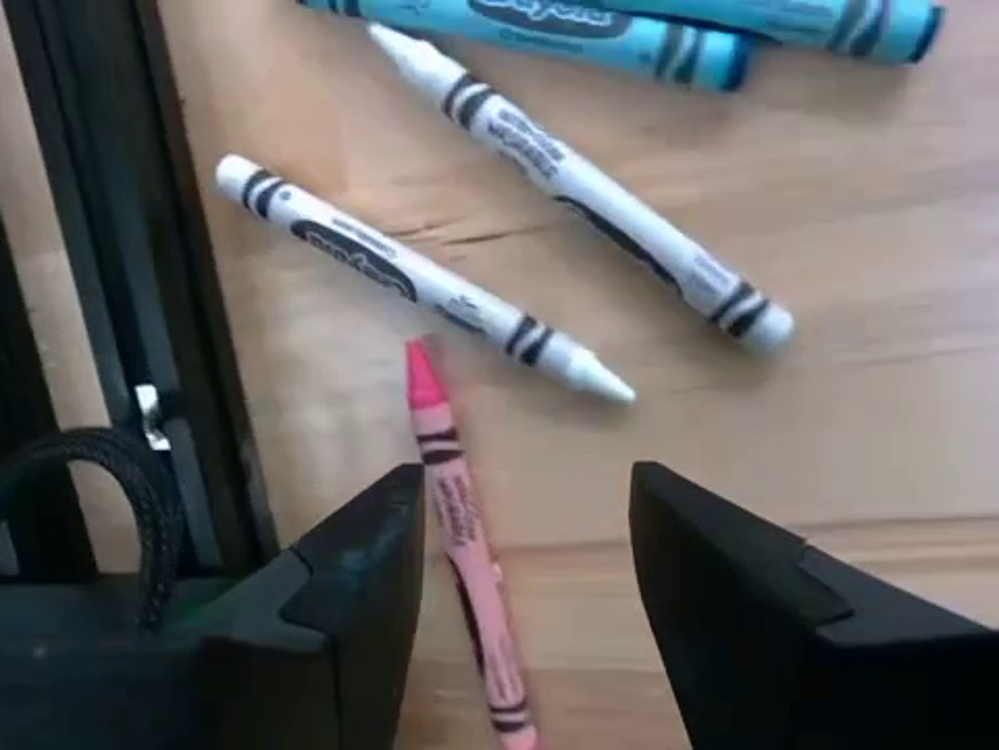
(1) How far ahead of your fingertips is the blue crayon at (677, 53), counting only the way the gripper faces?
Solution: 2.6 cm
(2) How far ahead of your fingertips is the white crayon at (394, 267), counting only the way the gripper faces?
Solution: 3.4 cm
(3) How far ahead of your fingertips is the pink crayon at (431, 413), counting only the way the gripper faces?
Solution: 3.0 cm
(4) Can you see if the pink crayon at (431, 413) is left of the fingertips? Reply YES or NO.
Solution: YES
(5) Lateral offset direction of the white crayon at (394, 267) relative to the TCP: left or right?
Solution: left
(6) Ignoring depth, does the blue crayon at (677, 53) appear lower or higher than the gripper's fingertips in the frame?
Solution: higher
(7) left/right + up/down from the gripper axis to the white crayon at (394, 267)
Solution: 2.5 cm to the left and 3.1 cm up
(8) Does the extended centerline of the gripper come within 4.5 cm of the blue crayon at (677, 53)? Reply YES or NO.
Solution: NO
